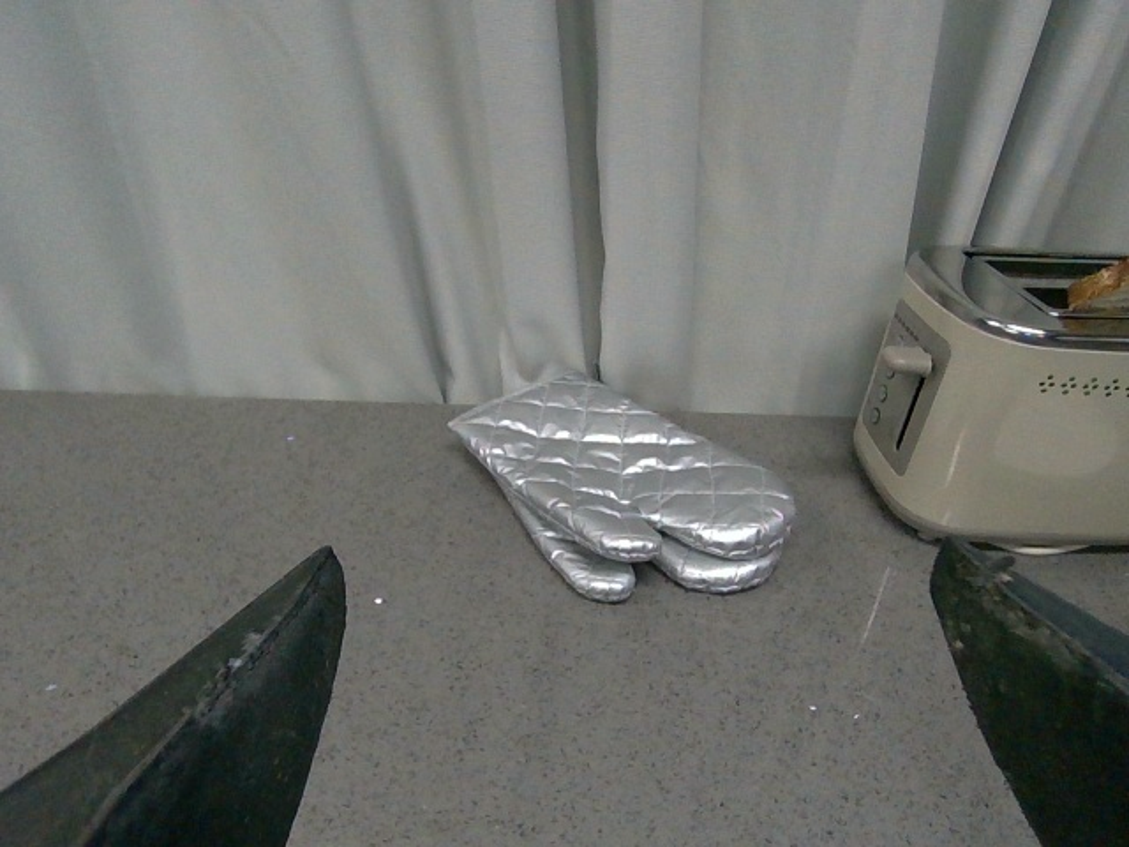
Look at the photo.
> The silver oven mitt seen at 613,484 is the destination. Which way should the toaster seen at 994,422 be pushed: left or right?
left
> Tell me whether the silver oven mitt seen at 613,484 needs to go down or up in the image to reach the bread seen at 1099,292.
up
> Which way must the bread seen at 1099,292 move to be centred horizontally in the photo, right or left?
left
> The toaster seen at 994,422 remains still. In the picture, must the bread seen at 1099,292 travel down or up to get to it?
down
